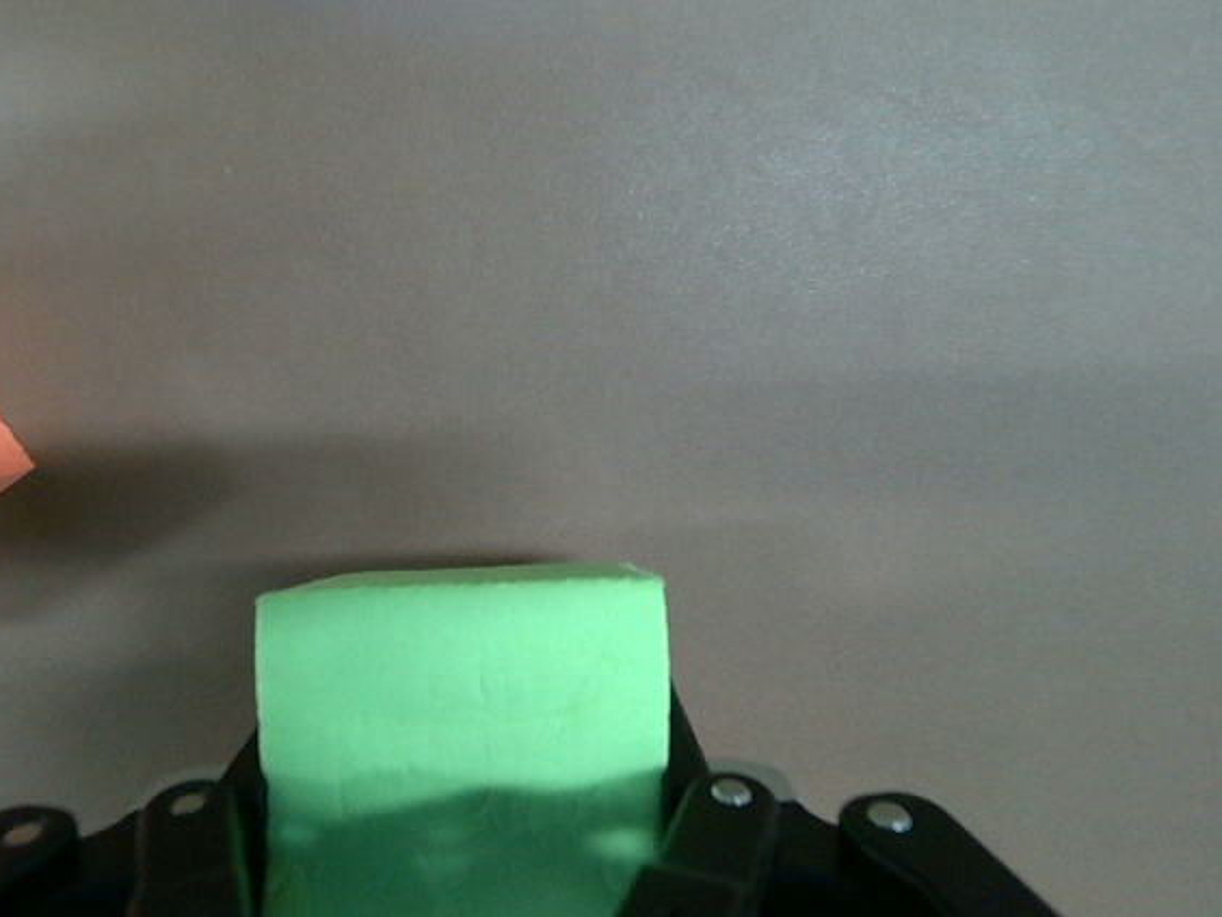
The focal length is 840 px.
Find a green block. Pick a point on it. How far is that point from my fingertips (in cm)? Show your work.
Where the fingertips would meet: at (482, 706), depth ~ 16.4 cm
Green block: at (461, 723), depth ~ 11.6 cm
Forward = object depth - fingertip depth = 11.6 - 16.4 = -4.8 cm
Right of the fingertips ~ 0.0 cm
Down from the fingertips ~ -1.5 cm
Total distance = sqrt(forward**2 + right**2 + down**2) = sqrt((-4.8)**2 + 0.0**2 + (-1.5)**2) = 5.0 cm
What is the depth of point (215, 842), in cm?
10.2
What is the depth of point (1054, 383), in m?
0.21
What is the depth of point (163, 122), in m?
0.20
